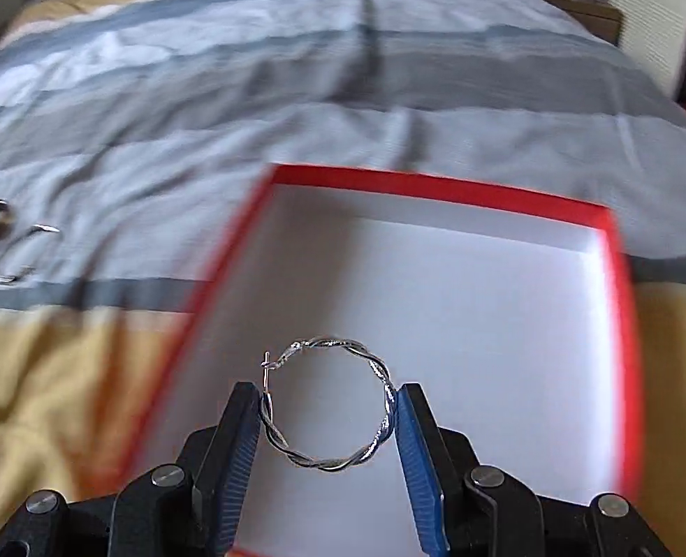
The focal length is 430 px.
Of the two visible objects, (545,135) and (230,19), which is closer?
(545,135)

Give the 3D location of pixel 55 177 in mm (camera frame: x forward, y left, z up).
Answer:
(361, 292, 105)

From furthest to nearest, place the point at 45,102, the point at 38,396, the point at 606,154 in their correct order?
the point at 45,102, the point at 606,154, the point at 38,396

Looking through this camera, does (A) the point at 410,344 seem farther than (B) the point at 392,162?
No

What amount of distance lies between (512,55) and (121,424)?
54.0 centimetres

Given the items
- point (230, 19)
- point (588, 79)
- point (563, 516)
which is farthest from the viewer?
point (230, 19)

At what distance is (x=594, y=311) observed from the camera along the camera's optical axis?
0.214 meters

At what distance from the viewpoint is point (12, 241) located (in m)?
0.310

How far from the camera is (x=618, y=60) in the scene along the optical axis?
17.54 inches

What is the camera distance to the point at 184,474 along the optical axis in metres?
0.074

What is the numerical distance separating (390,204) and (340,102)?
0.154 m

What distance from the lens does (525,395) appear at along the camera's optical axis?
193 millimetres

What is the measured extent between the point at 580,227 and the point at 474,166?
0.318 feet

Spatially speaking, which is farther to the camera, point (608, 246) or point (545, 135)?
point (545, 135)

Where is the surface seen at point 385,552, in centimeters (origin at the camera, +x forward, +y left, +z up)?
(15.4, -1.9, -11.5)

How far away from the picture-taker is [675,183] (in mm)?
277

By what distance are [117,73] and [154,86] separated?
14.5 centimetres

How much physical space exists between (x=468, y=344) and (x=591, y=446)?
8.4 cm

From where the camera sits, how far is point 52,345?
0.742ft

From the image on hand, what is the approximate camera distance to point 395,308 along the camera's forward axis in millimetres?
235

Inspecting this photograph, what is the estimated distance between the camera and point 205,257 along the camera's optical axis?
0.267 m

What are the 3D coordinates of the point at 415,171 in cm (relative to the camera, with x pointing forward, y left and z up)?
(29.9, -5.2, 7.7)

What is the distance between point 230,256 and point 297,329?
5.4 centimetres
